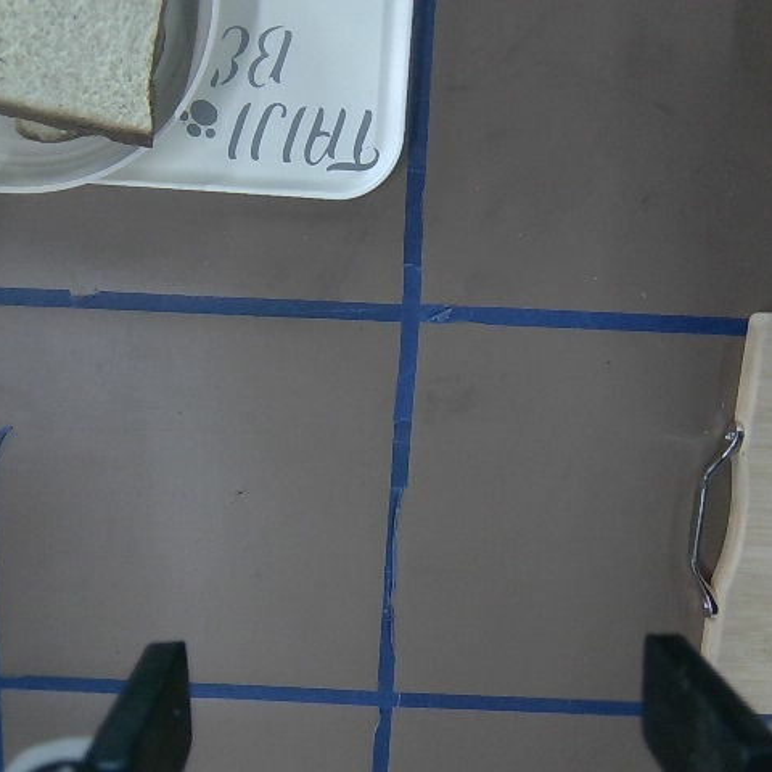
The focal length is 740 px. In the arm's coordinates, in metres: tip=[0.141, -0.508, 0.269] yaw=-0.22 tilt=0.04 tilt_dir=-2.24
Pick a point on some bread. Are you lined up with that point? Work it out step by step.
Bread: at (53, 63)
Where the gripper would land: (385, 428)
Error right in the image ≈ -0.142 m
Error up in the image ≈ 0.177 m
Image right, in the arm's axes = (cos(yaw), sin(yaw)) = (cos(-0.22), sin(-0.22)) = (0.976, -0.218)
Image up, in the arm's axes = (-sin(yaw), cos(yaw)) = (0.218, 0.976)
Move = error right × image right + error up × image up = -0.142 × (0.976, -0.218) + 0.177 × (0.218, 0.976) = (-0.100, 0.204) m
Target = tip + move = (0.141, -0.508) + (-0.100, 0.204) = (0.041, -0.304) m
Distance to move = √((-0.100)² + 0.204²) = 0.227 m
Lined up (within 0.02 m)? 0.227 ≥ 0.02, so no
